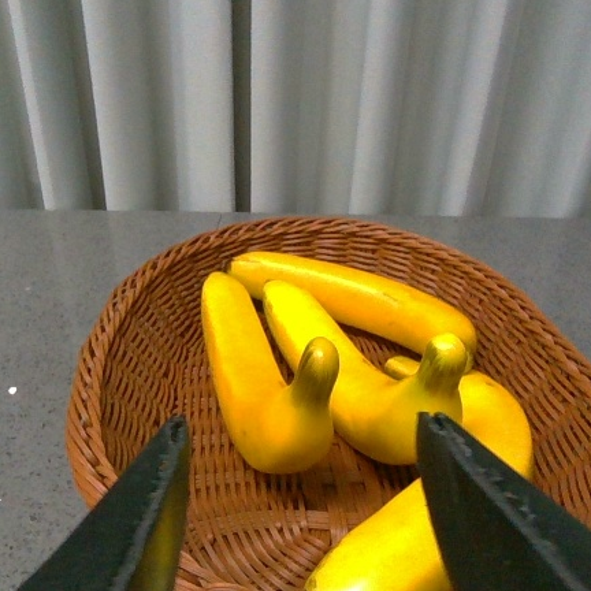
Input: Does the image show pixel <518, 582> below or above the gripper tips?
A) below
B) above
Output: A)
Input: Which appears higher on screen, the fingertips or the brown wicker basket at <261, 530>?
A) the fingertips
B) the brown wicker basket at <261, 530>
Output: A)
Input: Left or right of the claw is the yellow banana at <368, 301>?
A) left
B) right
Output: B)
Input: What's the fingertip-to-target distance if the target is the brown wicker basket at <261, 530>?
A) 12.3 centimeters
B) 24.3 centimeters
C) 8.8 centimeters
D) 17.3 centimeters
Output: D)
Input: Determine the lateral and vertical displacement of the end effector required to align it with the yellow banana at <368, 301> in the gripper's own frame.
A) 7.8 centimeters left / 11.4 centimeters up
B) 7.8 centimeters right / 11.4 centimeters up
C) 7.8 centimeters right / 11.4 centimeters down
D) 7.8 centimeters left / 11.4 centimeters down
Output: C)
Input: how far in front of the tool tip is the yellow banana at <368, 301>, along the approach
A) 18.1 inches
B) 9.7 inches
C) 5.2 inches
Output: B)
